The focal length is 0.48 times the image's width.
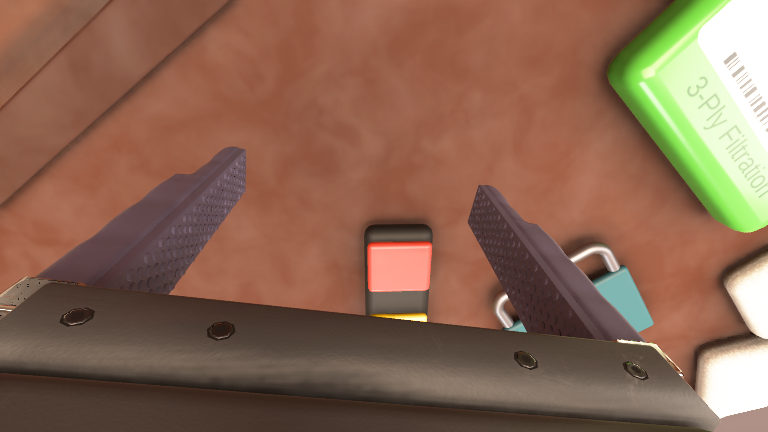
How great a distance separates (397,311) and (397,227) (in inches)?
3.06

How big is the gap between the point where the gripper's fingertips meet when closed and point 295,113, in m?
0.10

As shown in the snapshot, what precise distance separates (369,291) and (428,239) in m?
0.07

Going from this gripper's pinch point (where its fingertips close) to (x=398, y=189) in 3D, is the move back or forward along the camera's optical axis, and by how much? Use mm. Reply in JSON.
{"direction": "forward", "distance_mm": 89}

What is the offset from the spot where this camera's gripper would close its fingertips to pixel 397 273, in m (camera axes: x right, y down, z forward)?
(0.022, 0.061, 0.092)

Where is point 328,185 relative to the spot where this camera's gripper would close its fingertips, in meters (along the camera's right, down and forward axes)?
(-0.031, -0.008, 0.085)

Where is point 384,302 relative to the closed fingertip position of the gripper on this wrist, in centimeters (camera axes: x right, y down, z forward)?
(1.2, 8.8, 11.3)

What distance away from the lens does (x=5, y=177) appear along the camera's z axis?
0.27 meters

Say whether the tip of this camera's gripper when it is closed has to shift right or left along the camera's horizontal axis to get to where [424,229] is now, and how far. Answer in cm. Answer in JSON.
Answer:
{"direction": "right", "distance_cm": 4.3}

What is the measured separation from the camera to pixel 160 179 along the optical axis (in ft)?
0.93

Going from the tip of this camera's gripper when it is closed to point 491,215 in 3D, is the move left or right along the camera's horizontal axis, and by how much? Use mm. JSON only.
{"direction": "right", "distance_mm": 64}

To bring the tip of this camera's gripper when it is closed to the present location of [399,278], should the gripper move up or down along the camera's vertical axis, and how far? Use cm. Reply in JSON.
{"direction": "down", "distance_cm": 6.5}

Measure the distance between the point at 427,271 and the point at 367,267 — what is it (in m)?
0.05

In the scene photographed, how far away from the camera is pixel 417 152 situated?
0.28 meters

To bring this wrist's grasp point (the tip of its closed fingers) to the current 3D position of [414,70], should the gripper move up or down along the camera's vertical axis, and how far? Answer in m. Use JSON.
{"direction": "up", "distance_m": 0.084}

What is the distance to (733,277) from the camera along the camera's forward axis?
33.3cm

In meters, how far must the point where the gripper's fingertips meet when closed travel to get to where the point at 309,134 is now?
0.09

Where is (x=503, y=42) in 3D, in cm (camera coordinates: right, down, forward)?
(8.0, -11.6, 25.4)

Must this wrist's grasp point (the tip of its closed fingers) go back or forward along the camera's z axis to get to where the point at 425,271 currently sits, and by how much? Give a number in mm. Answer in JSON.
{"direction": "forward", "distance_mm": 92}

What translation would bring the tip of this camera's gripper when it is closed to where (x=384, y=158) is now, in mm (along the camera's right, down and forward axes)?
(12, -28, 78)
